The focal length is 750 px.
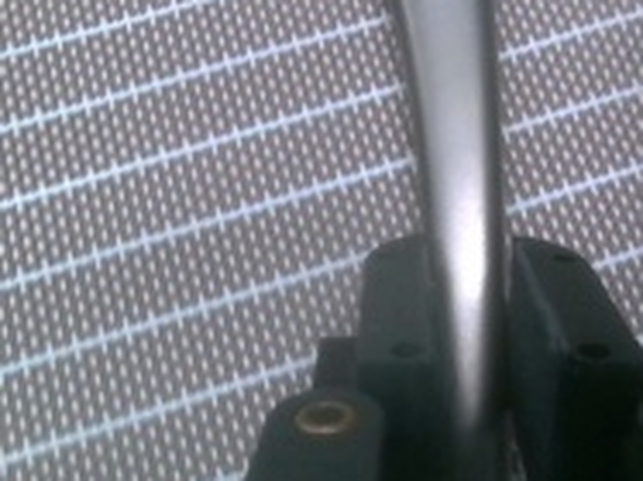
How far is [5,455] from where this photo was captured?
0.363ft

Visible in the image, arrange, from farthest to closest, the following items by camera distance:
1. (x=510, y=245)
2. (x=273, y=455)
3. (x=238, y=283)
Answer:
(x=238, y=283) → (x=510, y=245) → (x=273, y=455)

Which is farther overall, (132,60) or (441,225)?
(132,60)

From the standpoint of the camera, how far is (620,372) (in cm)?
7.0

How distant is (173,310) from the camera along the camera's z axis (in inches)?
4.48

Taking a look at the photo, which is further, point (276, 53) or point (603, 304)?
point (276, 53)

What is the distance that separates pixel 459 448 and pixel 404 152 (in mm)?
45

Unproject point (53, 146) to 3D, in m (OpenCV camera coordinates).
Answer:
(-0.042, -0.015, 0.122)

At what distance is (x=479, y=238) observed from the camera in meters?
0.092

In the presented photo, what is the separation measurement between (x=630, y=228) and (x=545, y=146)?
18mm

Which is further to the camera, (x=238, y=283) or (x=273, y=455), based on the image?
(x=238, y=283)

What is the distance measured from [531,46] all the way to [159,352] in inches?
2.97

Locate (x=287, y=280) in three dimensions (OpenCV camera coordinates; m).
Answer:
(-0.005, 0.006, 0.113)

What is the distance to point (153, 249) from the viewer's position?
4.59 inches

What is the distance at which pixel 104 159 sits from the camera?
0.121 m

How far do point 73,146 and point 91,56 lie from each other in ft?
0.051

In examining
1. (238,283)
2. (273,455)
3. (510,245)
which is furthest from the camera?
(238,283)

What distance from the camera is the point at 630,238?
4.32 inches

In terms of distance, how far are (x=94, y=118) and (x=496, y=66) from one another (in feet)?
0.209

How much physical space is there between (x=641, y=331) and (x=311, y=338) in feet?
0.160

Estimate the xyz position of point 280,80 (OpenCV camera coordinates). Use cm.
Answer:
(-0.6, -2.6, 12.2)

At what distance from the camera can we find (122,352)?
0.113 metres

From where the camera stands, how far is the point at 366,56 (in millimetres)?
121
